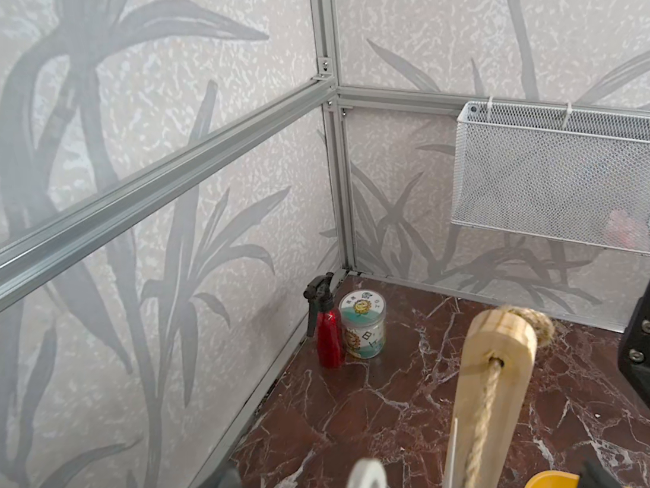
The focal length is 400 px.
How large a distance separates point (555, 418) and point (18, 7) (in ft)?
2.503

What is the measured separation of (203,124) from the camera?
55.4 cm

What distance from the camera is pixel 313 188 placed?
823 mm

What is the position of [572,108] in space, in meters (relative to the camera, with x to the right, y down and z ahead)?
(0.406, -0.210, 0.592)

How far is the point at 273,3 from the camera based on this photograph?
2.071ft

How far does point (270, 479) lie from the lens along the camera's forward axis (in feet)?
1.918

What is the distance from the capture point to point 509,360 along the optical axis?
0.447ft

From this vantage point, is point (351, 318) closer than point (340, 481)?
No

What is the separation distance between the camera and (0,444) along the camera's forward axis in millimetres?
408

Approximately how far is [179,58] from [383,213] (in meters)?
0.506

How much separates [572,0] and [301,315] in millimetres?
709

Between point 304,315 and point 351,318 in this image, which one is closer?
point 351,318

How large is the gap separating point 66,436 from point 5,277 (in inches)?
7.39

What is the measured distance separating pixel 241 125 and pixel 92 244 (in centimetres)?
24.2

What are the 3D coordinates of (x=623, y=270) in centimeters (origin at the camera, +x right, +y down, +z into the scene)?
(59.4, 4.9, 69.2)

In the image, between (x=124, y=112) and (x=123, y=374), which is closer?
(x=124, y=112)

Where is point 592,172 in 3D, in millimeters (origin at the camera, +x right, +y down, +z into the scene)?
(461, -117, 615)

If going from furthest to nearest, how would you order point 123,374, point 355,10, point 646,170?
point 355,10 → point 646,170 → point 123,374

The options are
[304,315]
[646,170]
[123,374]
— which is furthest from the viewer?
[304,315]

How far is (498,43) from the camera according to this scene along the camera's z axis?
62.1 cm

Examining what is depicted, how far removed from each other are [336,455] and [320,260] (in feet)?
1.303

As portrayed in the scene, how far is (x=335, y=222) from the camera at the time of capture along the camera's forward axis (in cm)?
92.9

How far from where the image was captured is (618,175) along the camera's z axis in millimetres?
592
